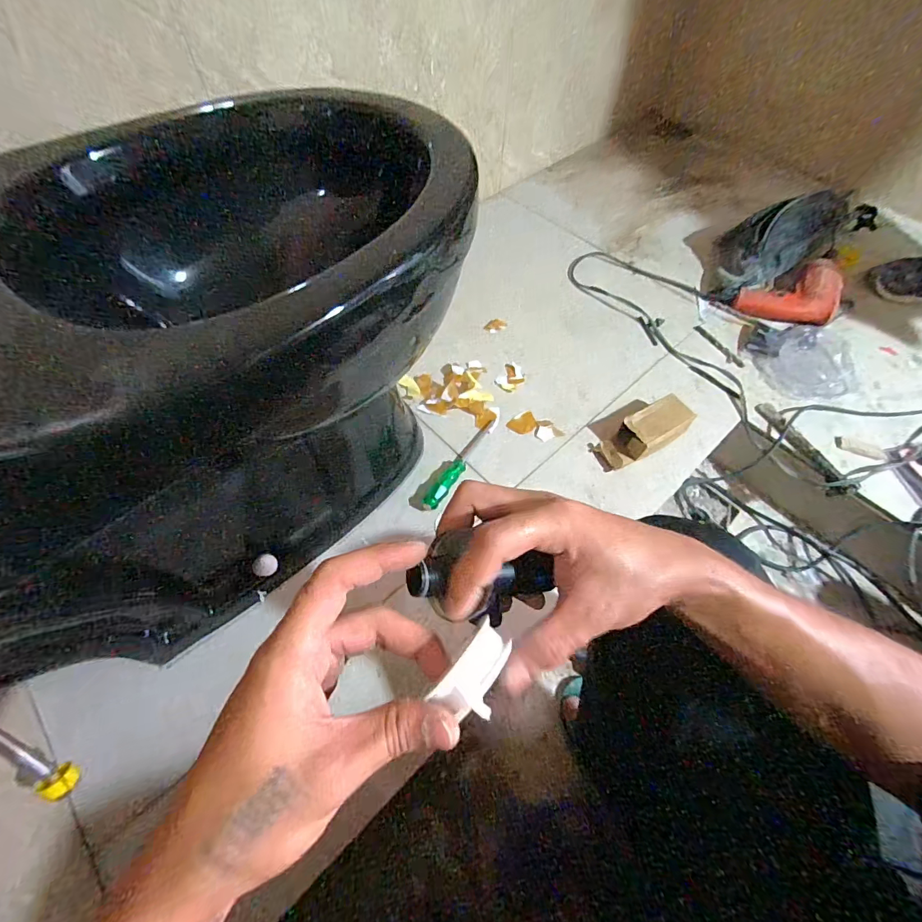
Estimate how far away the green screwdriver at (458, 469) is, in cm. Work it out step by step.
Edges: (495, 418), (424, 509)
Physical size parallel to the image plane ≈ 17.5 cm
Size in pixels = √((495 - 424)² + (509 - 418)²) = 115 px
Focal length ≈ 430 px
Depth = focal length · physical size / size in pixels = 430 · 17.5 / 115 = 65.4 cm
